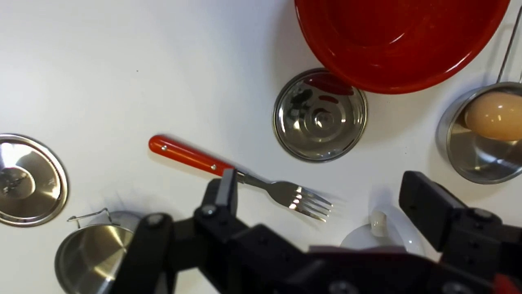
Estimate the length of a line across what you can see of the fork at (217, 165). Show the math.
True size ≈ 20.3 cm
Edge pixels: (150, 138), (330, 211)
Size in the image = sqrt((330 - 150)^2 + (211 - 138)^2) = 194 px
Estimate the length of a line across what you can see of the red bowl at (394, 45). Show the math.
True size ≈ 12.8 cm
Edge pixels: (310, 46), (483, 46)
Size in the image = 483 - 310 = 173 px
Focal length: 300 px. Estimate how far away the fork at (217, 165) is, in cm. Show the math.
Depth = focal length * true size / size in the image = 300 * 20.3 / 194 = 31.4 cm
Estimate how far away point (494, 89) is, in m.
0.274
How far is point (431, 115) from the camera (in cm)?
30.4
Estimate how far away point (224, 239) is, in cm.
9.9
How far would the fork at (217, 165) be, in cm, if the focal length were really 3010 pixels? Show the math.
Depth = focal length * true size / size in the image = 3010 * 20.3 / 194 = 315.0 cm
